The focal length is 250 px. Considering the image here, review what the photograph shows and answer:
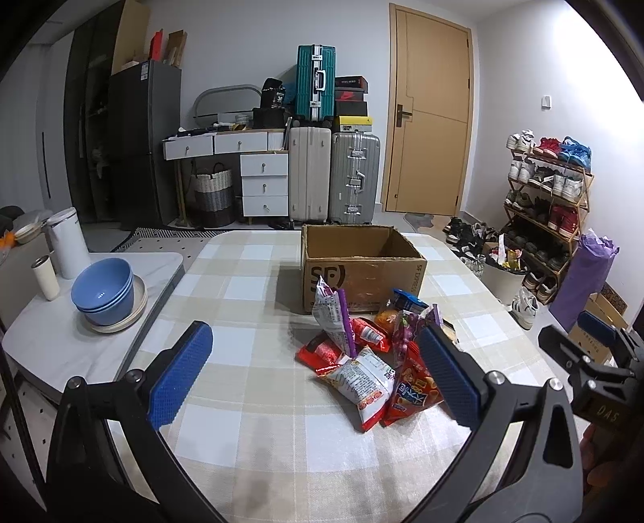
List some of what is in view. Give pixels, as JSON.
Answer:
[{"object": "open cardboard box", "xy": [362, 262]}, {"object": "plate", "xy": [139, 303]}, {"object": "white canister", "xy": [69, 241]}, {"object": "small cup", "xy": [44, 278]}, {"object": "checked table", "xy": [242, 402]}, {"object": "shoe rack", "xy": [551, 201]}]

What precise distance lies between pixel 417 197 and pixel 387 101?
127.5 centimetres

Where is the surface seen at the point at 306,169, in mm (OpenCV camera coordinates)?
(-114, -839, 2387)

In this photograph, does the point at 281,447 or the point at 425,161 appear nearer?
the point at 281,447

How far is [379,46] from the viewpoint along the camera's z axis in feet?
6.818

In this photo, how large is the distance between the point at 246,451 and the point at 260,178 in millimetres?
2469

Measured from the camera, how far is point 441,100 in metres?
2.383

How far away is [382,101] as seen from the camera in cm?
240.2

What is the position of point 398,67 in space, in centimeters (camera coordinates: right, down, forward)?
(95.0, -218.6, 218.9)

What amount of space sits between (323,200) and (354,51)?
184.3 cm

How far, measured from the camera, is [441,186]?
2.903 meters

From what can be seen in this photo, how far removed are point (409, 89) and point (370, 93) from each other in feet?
1.660

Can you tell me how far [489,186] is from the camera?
2.449 metres

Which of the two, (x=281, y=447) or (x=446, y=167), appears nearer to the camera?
(x=281, y=447)

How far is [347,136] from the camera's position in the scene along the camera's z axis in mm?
2181

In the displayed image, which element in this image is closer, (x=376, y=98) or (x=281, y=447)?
(x=281, y=447)

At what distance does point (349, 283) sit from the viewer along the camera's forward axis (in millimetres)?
498

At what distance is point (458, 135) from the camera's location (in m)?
2.593
